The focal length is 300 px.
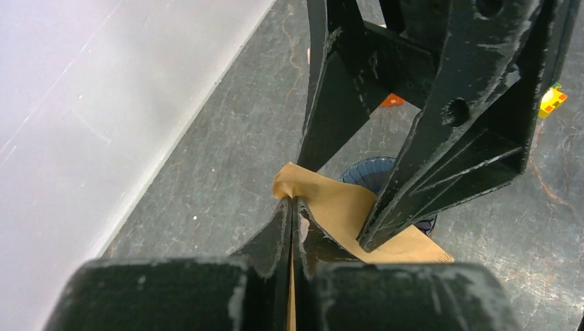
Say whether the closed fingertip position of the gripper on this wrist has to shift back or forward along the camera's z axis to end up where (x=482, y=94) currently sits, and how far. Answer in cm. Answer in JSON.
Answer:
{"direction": "back", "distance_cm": 6.4}

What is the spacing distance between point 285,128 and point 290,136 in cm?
2.1

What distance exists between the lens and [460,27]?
0.270 ft

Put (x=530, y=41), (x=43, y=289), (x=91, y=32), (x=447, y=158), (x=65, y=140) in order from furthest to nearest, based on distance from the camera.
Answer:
(x=43, y=289)
(x=65, y=140)
(x=91, y=32)
(x=447, y=158)
(x=530, y=41)

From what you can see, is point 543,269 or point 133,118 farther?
point 133,118

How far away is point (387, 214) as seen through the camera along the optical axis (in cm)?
12.9

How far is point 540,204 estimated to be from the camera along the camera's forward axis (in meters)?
0.39

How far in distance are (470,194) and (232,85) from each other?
59.4 cm

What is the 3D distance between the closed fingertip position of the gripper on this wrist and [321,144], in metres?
0.04

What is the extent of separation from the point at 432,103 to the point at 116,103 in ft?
1.92

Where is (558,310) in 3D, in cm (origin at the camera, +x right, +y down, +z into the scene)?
(31.2, 17.1, 35.2)

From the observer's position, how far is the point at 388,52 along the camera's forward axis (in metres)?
0.15

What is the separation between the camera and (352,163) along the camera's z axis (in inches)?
19.73

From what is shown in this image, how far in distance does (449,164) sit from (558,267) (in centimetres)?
37.6

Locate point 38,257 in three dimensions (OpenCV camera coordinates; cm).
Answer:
(-47.3, 16.7, 54.0)

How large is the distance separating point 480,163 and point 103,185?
0.65m

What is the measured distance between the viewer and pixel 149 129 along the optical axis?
61.1 cm

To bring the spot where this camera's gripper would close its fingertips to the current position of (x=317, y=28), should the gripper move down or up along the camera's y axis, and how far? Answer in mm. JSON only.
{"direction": "up", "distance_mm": 85}

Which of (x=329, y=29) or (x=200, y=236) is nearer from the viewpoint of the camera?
(x=329, y=29)

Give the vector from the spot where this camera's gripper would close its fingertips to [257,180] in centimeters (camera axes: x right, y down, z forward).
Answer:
(-7.1, 0.7, 40.1)

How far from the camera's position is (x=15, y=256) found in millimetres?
511

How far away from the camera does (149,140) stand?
0.62 meters

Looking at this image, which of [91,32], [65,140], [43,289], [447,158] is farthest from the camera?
[43,289]

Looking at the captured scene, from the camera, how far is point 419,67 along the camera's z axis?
14.3 cm

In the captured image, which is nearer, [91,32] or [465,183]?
[465,183]

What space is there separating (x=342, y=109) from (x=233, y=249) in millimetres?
414

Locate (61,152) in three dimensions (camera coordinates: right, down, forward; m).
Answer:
(-0.400, -0.024, 0.502)
